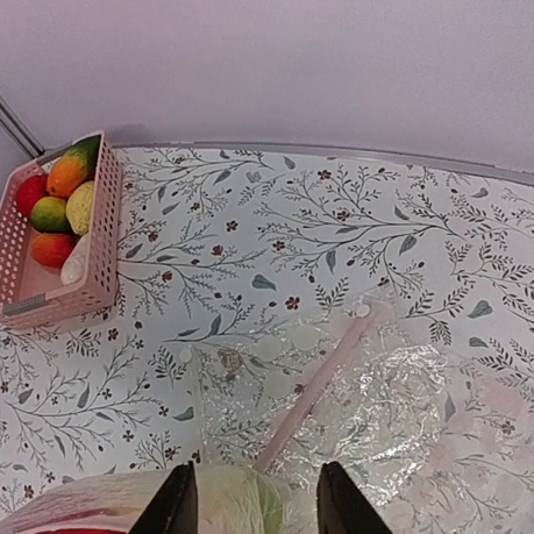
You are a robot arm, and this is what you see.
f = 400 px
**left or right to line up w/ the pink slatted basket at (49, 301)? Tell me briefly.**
Easy: left.

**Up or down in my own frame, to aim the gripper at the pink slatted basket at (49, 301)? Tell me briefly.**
Move the gripper down.

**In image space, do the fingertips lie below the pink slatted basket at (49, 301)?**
Yes.

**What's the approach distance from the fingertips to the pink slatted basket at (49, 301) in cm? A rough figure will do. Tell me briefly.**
About 33 cm.

